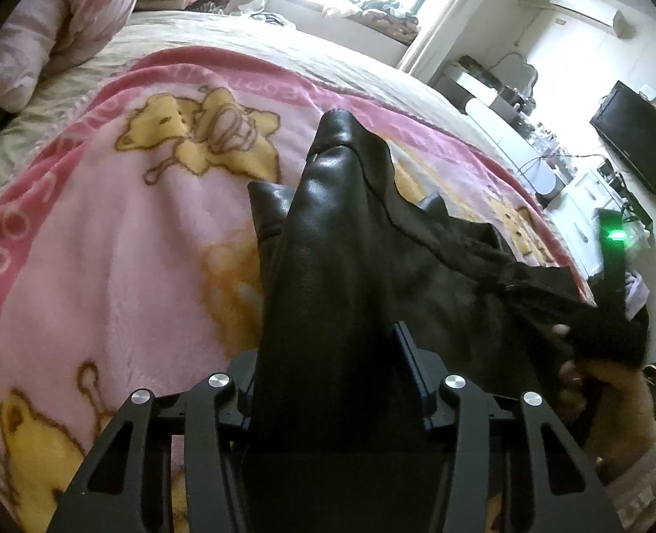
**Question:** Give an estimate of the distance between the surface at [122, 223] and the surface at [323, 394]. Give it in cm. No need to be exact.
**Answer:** 18

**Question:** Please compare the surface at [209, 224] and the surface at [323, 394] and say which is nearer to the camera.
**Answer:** surface at [323, 394]

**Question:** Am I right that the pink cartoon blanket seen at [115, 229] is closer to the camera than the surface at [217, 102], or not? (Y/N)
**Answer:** Y

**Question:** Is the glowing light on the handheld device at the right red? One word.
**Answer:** No

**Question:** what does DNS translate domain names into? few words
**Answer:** IP addresses

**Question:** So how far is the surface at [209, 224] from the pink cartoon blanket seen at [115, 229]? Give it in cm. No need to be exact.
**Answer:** 8

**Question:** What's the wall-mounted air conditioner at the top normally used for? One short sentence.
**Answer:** It's used to cool or heat the air in a room.

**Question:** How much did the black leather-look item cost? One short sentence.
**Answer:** I can't tell its price from the photo.

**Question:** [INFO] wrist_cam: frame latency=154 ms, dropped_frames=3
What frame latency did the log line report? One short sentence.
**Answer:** The log reported a frame latency of 154 ms.

